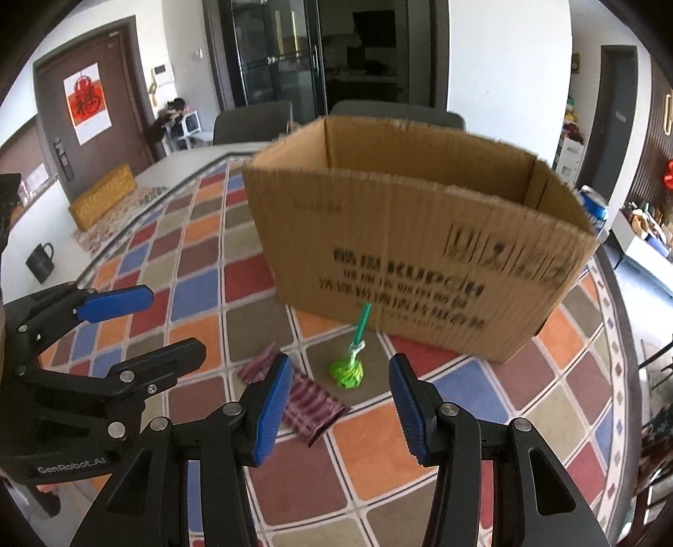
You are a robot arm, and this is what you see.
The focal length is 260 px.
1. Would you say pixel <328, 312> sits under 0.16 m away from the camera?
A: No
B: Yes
A
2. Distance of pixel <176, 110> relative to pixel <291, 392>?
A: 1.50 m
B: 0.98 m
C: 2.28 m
C
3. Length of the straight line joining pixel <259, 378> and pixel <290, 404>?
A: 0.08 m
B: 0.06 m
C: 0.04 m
C
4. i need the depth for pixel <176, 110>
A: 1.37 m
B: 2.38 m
A
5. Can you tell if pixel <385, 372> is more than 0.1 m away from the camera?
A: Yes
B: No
A
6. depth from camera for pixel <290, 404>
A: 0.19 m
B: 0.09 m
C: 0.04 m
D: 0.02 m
A
